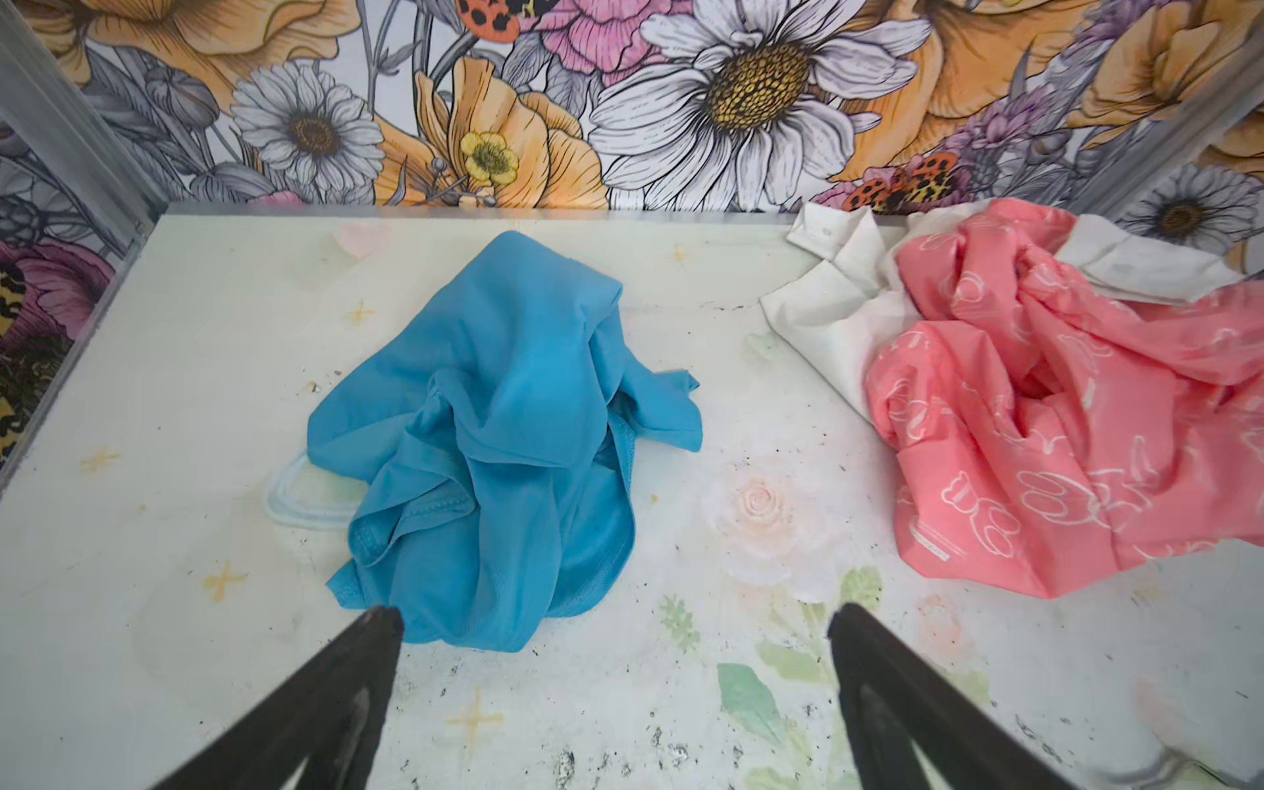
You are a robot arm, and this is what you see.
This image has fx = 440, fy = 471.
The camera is 34.0 centimetres above the tabletop.
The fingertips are 23.4 centimetres off the tabletop.
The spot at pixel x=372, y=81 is 10.8 centimetres above the tabletop.
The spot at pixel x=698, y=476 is 0.0 centimetres above the tabletop.
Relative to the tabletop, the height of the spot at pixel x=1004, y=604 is 0.0 centimetres.
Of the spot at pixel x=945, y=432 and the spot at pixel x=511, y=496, the spot at pixel x=945, y=432 is lower.
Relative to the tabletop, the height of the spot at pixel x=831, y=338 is 4.9 centimetres.
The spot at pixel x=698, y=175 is 3.0 centimetres above the tabletop.
